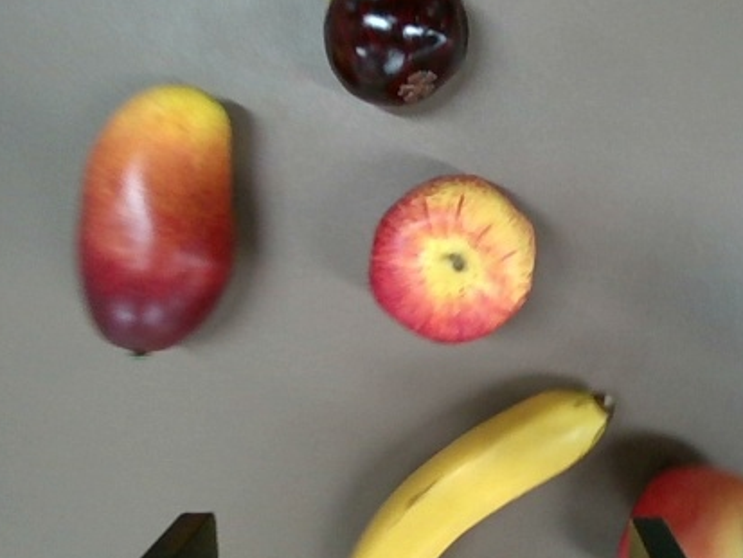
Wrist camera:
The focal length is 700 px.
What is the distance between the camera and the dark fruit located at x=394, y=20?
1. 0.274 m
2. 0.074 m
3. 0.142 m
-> 1
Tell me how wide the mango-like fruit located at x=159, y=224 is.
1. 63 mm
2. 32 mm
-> 1
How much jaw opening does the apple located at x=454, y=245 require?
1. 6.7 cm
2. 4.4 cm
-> 1
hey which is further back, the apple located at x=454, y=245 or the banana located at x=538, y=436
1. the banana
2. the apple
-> 1
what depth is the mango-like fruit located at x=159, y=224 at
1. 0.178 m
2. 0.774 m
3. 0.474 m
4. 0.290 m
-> 4
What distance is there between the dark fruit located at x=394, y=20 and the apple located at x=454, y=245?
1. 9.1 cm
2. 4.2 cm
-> 1
